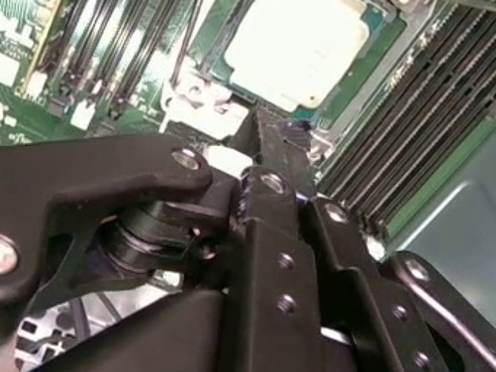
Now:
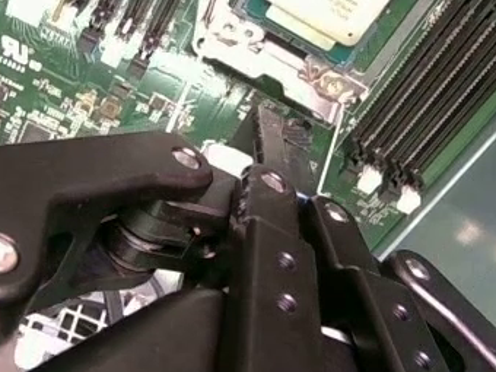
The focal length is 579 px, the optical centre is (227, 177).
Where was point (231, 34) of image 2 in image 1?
[197, 96]
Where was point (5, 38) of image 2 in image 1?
out of view
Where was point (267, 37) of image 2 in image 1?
[232, 98]
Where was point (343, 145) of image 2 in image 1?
hidden
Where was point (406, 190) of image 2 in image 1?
[370, 241]
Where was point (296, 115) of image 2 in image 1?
hidden
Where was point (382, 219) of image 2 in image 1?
hidden
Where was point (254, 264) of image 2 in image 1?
on the gripper
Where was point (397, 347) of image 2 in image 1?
on the gripper
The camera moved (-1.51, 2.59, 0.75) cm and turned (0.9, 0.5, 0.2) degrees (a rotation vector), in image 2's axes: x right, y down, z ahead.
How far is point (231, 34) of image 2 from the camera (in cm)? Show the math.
Match in image 1: (197, 96)
Lens distortion: small
Without the rotation = (197, 96) rotated by (-0.9, -0.5, -0.2) degrees = (192, 105)
Parallax in y = 105 - 34 = 71 px
Pixels from centre = 105 - 177 = -72 px
Depth = (focal length * move down - pixels from centre * move ahead) / parallax = (579 * 2.59 - (-72) * 0.75) / 71 = (1499.61 - (-54)) / 71 = 1553.61 / 71 = 21.9 cm
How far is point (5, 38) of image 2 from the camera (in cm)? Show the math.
Match in image 1: out of view, so can't triangulate
Depth ≈ 22.8 cm
